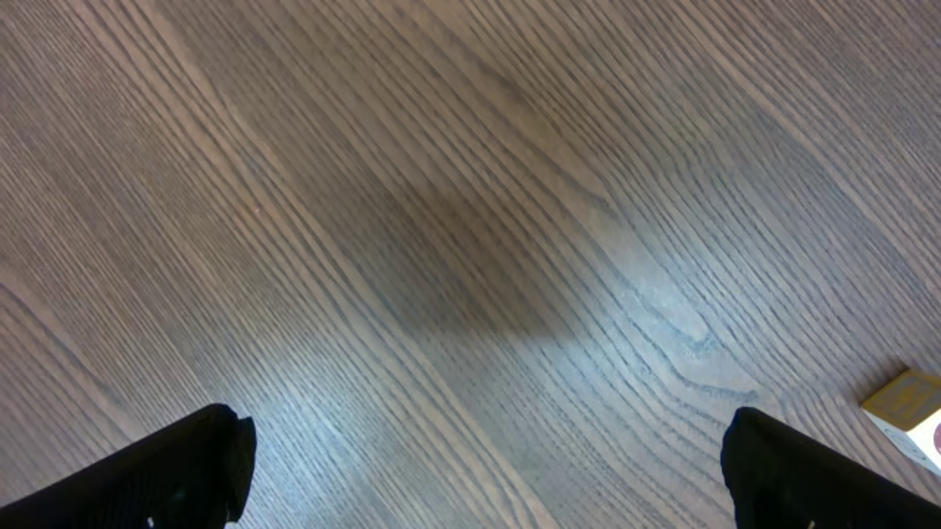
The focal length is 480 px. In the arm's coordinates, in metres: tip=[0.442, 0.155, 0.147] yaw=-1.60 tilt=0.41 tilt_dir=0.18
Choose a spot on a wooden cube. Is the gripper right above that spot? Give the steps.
Wooden cube: pixel (903, 409)
Going straight down, the gripper lands at: (497, 314)
Error right in the picture ~ 0.182 m
Error up in the picture ~ -0.034 m
Picture right, in the arm's axes = (cos(yaw), sin(yaw)) = (cos(-1.60), sin(-1.60)) = (-0.029, -1.000)
Picture up, in the arm's axes = (-sin(yaw), cos(yaw)) = (1.000, -0.029)
Move = error right * picture right + error up * picture up = 0.182 * (-0.029, -1.000) + (-0.034) * (1.000, -0.029) = (-0.039, -0.181) m
New position = tip + move = (0.442, 0.155) + (-0.039, -0.181) = (0.403, -0.026) m
Distance to move = sqrt((-0.039)**2 + (-0.181)**2) = 0.185 m
Lined up (within 0.02 m)? 0.185 >= 0.02, so no
